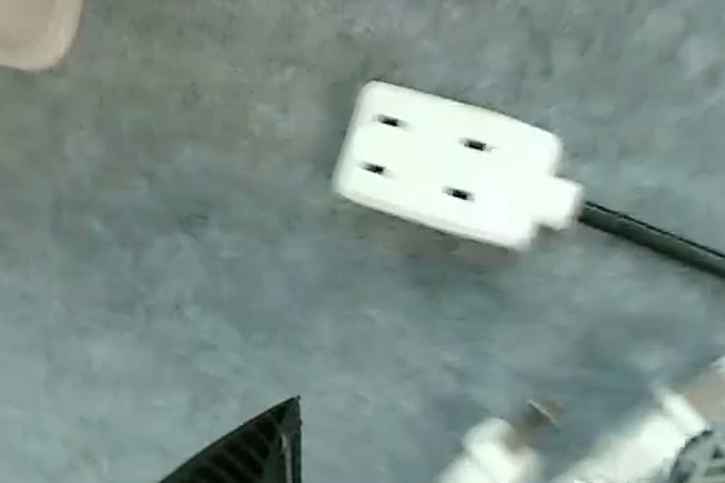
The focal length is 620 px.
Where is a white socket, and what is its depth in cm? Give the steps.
Location: (449, 163)
Opposite edges: (345, 134), (580, 206)
Span in the image = √((580 − 345)² + (206 − 134)²) = 246 px
Real span ≈ 6.5 cm
Depth = focal length × real span ÷ span in the image = 620 × 6.5 ÷ 246 = 16.4 cm
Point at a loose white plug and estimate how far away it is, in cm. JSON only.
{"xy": [477, 478], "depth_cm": 14.5}
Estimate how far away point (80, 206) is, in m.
0.206
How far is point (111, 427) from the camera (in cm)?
20.6
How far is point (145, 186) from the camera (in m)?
0.197
